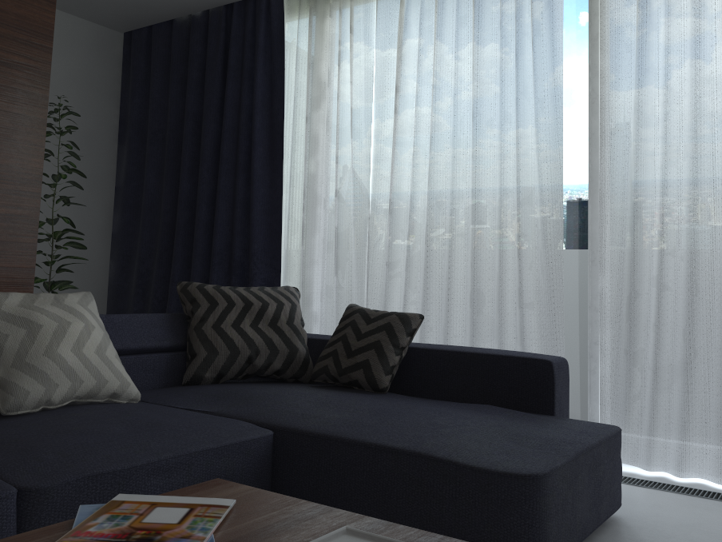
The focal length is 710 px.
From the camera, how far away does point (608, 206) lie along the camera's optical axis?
312 centimetres

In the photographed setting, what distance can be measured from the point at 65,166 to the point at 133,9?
1218mm

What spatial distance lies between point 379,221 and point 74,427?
2176mm

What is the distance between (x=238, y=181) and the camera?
4.41 meters

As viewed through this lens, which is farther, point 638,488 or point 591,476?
point 638,488

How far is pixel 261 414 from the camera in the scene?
7.91 feet

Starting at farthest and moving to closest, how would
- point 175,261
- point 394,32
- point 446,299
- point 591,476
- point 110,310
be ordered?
point 110,310
point 175,261
point 394,32
point 446,299
point 591,476

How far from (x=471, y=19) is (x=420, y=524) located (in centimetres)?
265

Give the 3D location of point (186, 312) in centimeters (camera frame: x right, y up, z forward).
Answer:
(-77, -18, 315)

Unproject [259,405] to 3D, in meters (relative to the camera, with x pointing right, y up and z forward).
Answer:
(-0.35, -0.47, 2.51)

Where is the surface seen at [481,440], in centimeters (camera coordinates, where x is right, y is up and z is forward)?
(36, -50, 213)

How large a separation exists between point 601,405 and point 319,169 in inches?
80.8

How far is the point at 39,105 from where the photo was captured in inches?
140

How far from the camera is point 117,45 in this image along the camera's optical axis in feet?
16.8

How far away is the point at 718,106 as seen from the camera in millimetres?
2897

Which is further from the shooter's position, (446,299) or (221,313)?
(446,299)

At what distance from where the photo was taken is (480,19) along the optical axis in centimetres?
353

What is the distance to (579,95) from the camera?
3.38m

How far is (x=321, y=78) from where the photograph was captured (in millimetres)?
4195

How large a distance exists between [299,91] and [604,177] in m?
1.98

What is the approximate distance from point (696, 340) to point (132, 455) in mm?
2219

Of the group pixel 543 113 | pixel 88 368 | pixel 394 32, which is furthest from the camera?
pixel 394 32

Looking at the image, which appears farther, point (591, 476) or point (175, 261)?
point (175, 261)
